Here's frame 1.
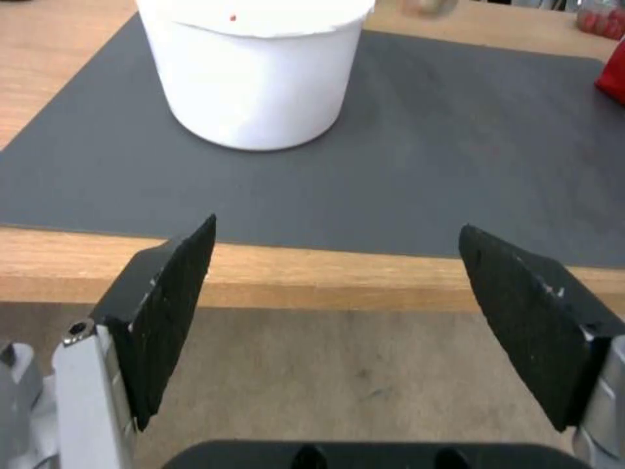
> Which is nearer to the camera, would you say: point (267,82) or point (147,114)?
Point (267,82)
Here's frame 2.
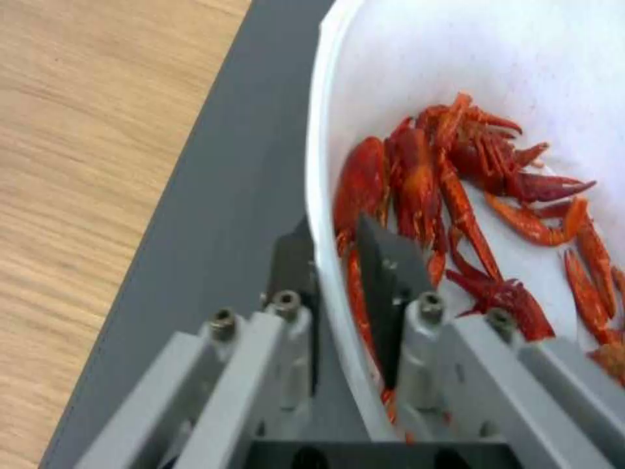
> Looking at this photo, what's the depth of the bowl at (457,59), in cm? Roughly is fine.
19 cm
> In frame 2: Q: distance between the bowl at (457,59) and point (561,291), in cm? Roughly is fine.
13 cm
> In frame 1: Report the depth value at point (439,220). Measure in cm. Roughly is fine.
26 cm
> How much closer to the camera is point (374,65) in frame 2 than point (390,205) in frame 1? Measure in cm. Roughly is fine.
10 cm
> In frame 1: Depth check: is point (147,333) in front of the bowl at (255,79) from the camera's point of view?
Yes
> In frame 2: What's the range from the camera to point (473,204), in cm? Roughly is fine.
20 cm
